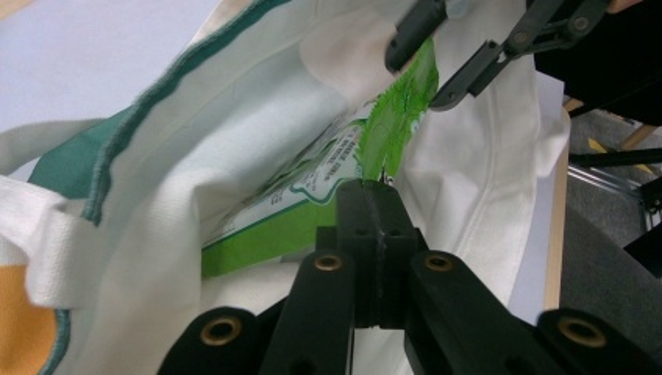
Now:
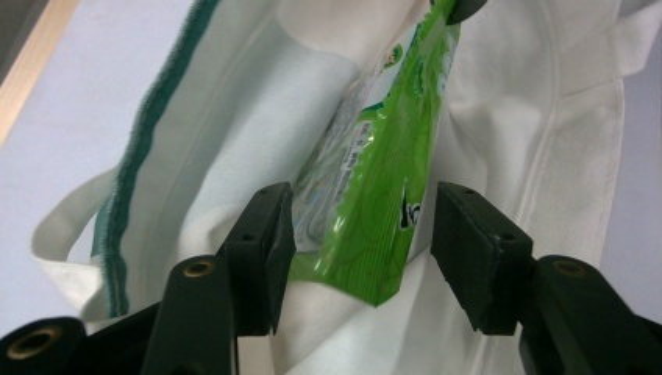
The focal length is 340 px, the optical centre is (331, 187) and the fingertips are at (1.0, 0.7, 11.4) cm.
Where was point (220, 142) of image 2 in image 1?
[223, 119]
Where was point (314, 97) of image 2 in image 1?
[311, 114]
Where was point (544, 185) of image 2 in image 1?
[477, 236]
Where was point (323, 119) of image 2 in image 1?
[313, 134]
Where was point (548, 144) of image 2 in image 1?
[482, 209]
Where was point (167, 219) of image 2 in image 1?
[154, 163]
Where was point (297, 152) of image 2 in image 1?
[287, 150]
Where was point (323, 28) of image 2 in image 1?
[329, 68]
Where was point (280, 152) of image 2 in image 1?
[273, 143]
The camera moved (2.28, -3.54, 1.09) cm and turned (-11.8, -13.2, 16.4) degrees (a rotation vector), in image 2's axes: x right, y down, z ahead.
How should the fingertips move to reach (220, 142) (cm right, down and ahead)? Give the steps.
In image 1: (223, 119)
Lens distortion: small
Corrected for the turn = (223, 119) rotated by (11.8, 13.2, -16.4) degrees = (276, 72)
Shift in y = 72 - 142 = -70 px
Pixels from centre = 72 - 187 = -115 px
Depth = (focal length × move down - pixels from centre × move ahead) / shift = (340 × (-3.54) - (-115) × 1.09) / (-70) = (-1203.6 - (-125.35)) / (-70) = -1078.25 / (-70) = 15.4 cm
Right of the camera = (x - centre x) × depth / focal length = (220 - 331) × 15.4 / 340 = -5.0 cm
Down from the camera = (y - centre y) × depth / focal length = (142 - 187) × 15.4 / 340 = -2.0 cm
Offset = (right, down, depth) - fingertips = (-5.0, -2.0, 15.4) - (1.0, 0.7, 11.4) = (-6.0, -2.7, 4.0) cm
If I closed now, would that point be between the fingertips? no
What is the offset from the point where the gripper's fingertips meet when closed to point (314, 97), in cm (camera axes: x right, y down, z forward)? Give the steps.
In image 1: (311, 114)
Lens distortion: small
Corrected for the turn = (311, 114) rotated by (11.8, 13.2, -16.4) degrees = (358, 34)
Shift in y = 34 - 97 = -63 px
Pixels from centre = 34 - 187 = -153 px
Depth = (focal length × move down - pixels from centre × move ahead) / shift = (340 × (-3.54) - (-153) × 1.09) / (-63) = (-1203.6 - (-166.77)) / (-63) = -1036.83 / (-63) = 16.5 cm
Right of the camera = (x - centre x) × depth / focal length = (314 - 331) × 16.5 / 340 = -0.8 cm
Down from the camera = (y - centre y) × depth / focal length = (97 - 187) × 16.5 / 340 = -4.4 cm
Offset = (right, down, depth) - fingertips = (-0.8, -4.4, 16.5) - (1.0, 0.7, 11.4) = (-1.8, -5.1, 5.1) cm
If I closed now, would that point be between the fingertips? no
